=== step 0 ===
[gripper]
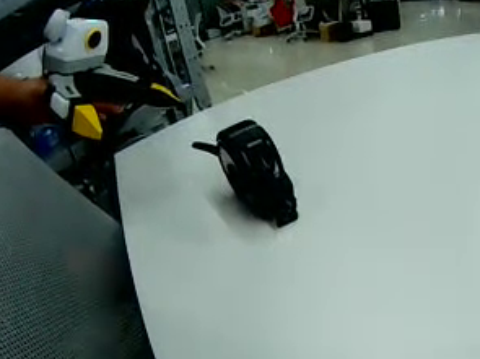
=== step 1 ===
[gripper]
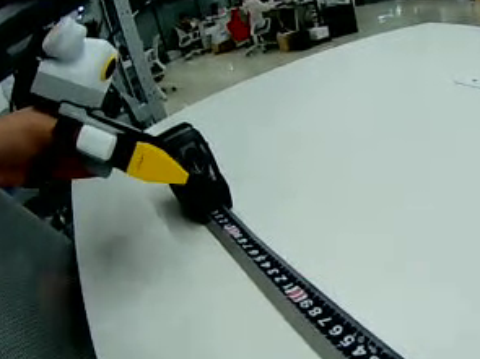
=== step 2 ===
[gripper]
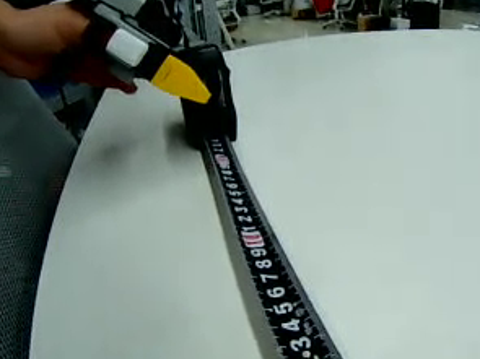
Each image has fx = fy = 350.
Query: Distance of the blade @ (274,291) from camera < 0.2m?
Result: Yes
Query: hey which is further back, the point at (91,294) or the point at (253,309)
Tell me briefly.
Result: The point at (91,294).
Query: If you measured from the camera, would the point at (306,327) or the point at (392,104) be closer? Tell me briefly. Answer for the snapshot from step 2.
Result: The point at (306,327) is the nearer one.
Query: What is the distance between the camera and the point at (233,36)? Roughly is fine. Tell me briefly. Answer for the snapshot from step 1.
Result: The point at (233,36) sits about 5.19m away.
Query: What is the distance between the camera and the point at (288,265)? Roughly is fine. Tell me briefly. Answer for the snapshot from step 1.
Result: 0.23m from the camera.
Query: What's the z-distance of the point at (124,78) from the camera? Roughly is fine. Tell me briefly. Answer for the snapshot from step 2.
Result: Its depth is about 0.28m.
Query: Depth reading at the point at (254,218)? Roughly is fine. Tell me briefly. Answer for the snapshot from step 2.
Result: 0.20m from the camera.
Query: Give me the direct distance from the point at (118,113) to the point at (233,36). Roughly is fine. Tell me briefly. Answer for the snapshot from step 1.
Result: 4.49m or so.
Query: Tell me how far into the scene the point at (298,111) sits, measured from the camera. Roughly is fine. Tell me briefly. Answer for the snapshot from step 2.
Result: Depth: 0.35m.
